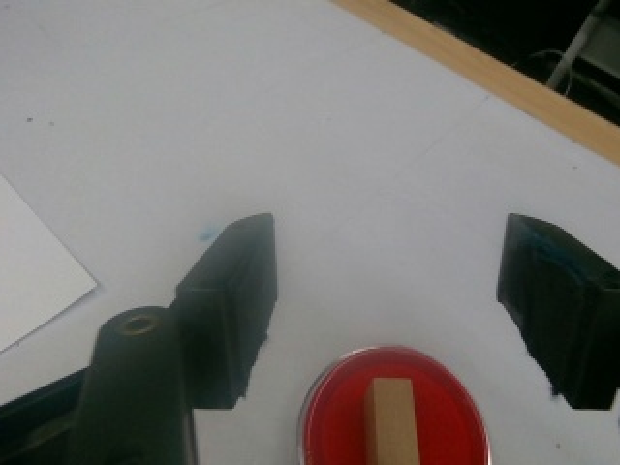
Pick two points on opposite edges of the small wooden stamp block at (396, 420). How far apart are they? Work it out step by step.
Real span ≈ 1.7 cm
Opposite edges: (367, 422), (416, 420)
Span in the image = √((416 - 367)² + (422 - 420)²) = 49 px
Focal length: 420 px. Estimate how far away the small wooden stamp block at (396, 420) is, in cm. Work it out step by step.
Distance = focal length · real span / span in the image = 420 · 1.7 / 49 = 14.6 cm
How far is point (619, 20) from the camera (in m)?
1.28
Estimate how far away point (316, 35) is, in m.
0.37
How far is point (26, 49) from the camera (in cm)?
29.0
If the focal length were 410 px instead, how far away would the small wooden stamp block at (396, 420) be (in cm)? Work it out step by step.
Distance = focal length · real span / span in the image = 410 · 1.7 / 49 = 14.2 cm
